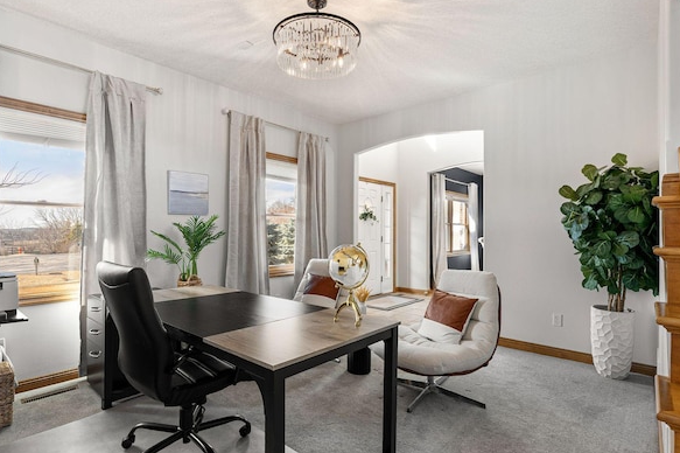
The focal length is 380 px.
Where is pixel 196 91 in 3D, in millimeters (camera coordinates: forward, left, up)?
(4042, 1545, 1447)

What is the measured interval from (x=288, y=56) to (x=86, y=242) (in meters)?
2.25

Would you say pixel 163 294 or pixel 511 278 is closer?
pixel 163 294

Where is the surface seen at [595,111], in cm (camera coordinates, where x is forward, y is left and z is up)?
(366, -242, 109)

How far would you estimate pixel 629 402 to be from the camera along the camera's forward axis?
2.76 m

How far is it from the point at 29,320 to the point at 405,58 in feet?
12.8

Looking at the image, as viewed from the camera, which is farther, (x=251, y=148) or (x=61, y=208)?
(x=251, y=148)

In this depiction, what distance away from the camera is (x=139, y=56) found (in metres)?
3.56

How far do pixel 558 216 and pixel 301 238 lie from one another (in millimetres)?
2992

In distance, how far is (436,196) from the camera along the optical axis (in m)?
7.38

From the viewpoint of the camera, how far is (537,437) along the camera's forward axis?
2.27 m

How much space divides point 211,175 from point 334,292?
1.89 m

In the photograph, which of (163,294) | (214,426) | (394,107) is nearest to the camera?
(214,426)

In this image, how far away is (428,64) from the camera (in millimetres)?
3734

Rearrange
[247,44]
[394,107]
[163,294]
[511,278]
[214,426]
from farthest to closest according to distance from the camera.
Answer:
1. [394,107]
2. [511,278]
3. [247,44]
4. [163,294]
5. [214,426]

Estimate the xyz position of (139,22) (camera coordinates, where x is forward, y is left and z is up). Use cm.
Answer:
(298, 159, 161)

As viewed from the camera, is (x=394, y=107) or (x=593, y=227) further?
(x=394, y=107)

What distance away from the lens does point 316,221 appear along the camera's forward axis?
5.25m

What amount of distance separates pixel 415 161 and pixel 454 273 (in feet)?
15.1

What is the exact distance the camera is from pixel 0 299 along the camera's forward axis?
7.69ft

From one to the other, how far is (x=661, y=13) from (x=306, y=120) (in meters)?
3.77

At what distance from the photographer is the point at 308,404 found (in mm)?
2669

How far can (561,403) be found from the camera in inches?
108
